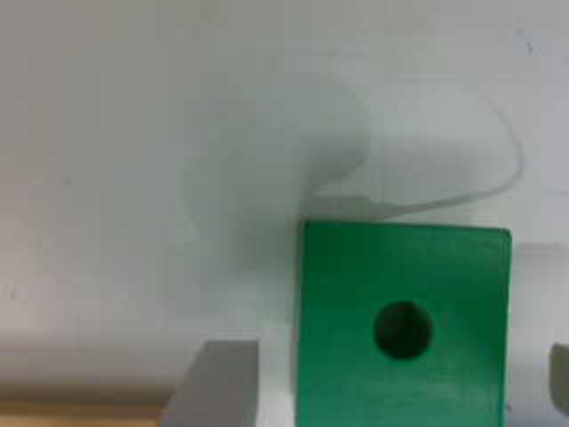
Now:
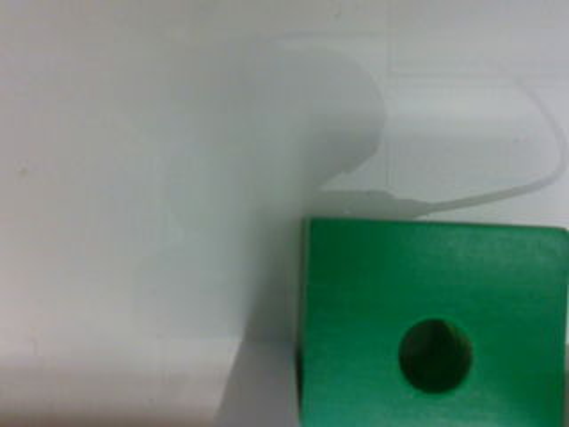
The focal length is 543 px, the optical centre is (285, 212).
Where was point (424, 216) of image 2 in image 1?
[396, 216]
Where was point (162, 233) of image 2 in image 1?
[182, 232]
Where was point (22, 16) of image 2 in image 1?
[65, 51]
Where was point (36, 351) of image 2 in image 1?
[77, 330]
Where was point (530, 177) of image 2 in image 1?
[487, 184]
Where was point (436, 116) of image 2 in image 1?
[409, 134]
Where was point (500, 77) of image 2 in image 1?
[462, 102]
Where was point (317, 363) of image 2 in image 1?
[310, 336]
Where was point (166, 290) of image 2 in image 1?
[185, 279]
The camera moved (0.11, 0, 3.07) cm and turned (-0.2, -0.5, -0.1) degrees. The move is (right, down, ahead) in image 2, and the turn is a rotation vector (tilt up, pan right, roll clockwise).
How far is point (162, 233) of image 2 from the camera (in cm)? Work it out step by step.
Match in image 1: (182, 232)
Lens distortion: small
With the camera's turn undone = (182, 232) rotated by (0.2, 0.5, 0.1) degrees = (187, 230)
Parallax in x = 187 - 162 = 25 px
Pixels from centre = 187 - 285 = -98 px
Depth = (focal length · move right - pixels from centre · move ahead) / parallax = (543 · 0.11 - (-98) · 3.07) / 25 = (59.73 - (-300.86)) / 25 = 360.59 / 25 = 14.4 cm
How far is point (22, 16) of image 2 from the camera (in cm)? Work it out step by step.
Match in image 1: (65, 51)
Lens distortion: small
With the camera's turn undone = (65, 51) rotated by (0.2, 0.5, 0.1) degrees = (71, 49)
Parallax in x = 71 - 22 = 49 px
Pixels from centre = 71 - 285 = -214 px
Depth = (focal length · move right - pixels from centre · move ahead) / parallax = (543 · 0.11 - (-214) · 3.07) / 49 = (59.73 - (-656.98)) / 49 = 716.71 / 49 = 14.6 cm
